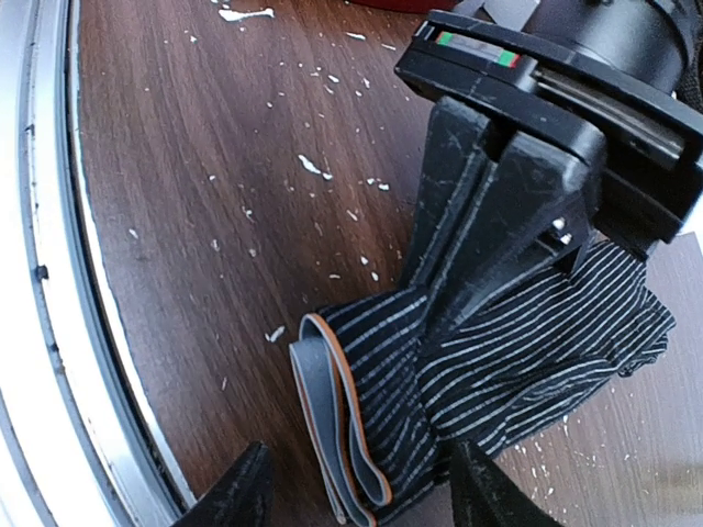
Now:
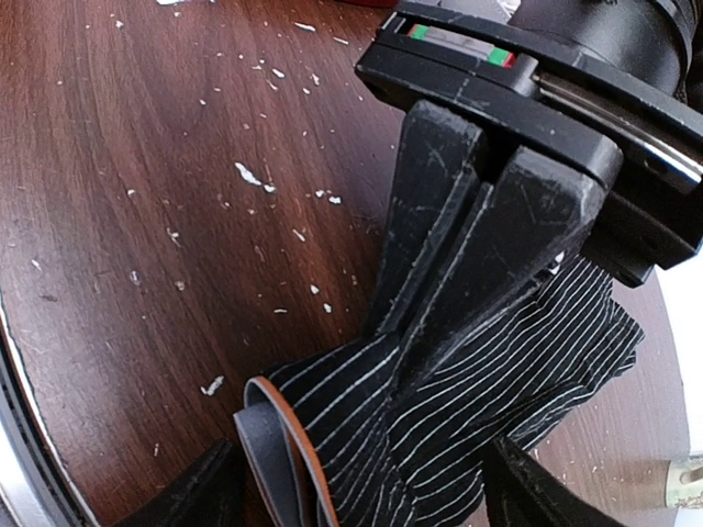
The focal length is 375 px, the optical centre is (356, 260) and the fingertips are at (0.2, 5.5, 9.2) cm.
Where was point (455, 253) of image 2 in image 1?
[468, 217]
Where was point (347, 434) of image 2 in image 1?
[377, 360]
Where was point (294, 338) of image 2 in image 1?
[346, 299]
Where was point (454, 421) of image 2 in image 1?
[478, 374]
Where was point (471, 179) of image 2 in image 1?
[481, 158]
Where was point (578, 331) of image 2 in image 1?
[608, 311]
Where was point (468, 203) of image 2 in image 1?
[478, 178]
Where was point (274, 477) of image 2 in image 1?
[317, 395]
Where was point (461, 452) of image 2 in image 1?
[482, 400]
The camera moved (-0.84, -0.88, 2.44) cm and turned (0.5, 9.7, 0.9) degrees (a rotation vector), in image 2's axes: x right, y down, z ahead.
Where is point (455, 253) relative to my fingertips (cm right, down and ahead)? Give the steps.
Same point in image 1: (468, 217)
Lens distortion: small
Corrected for the turn = (468, 217) rotated by (-0.5, -9.7, -0.9) degrees = (401, 221)
Disparity in x = 401 - 455 = -54 px
Pixels from centre = 401 - 356 = 45 px
Depth = (focal length * move right - pixels from centre * move ahead) / disparity = (375 * (-0.84) - 45 * 2.44) / (-54) = (-315 - 109.8) / (-54) = -424.8 / (-54) = 7.9 cm
Right of the camera = (x - centre x) * depth / focal length = (455 - 356) * 7.9 / 375 = 2.1 cm
Down from the camera = (y - centre y) * depth / focal length = (253 - 260) * 7.9 / 375 = -0.1 cm
From the fingertips = (right, down, depth) - fingertips = (2.1, -0.1, 7.9) - (0.2, 5.5, 9.2) = (1.9, -5.6, -1.3) cm
Between the fingers? no
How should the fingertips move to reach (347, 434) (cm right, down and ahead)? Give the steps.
Same point in image 1: (377, 360)
Lens distortion: too large to triangulate
Depth ~ 7.5 cm
Right of the camera ~ -0.2 cm
Down from the camera ~ 3.7 cm
From the fingertips = (right, down, depth) - fingertips = (-0.2, 3.7, 7.5) - (0.2, 5.5, 9.2) = (-0.4, -1.8, -1.7) cm
Between the fingers? no
